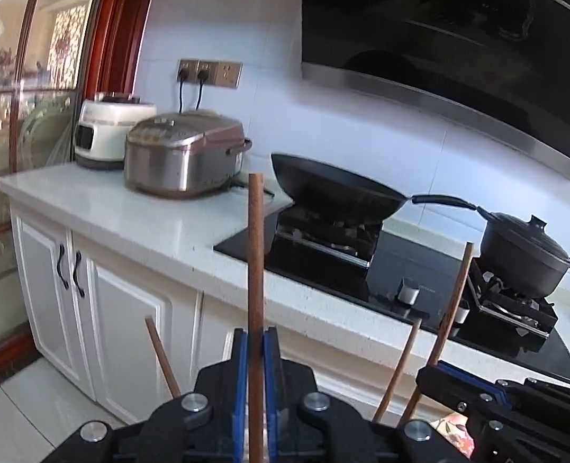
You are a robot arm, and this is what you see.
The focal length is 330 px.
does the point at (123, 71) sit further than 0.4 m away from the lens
Yes.
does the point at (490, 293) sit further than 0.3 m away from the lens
Yes.
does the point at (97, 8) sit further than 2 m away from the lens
No.
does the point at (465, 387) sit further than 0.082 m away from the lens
Yes.
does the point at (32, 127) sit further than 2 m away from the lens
No.
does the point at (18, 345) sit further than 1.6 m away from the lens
No.
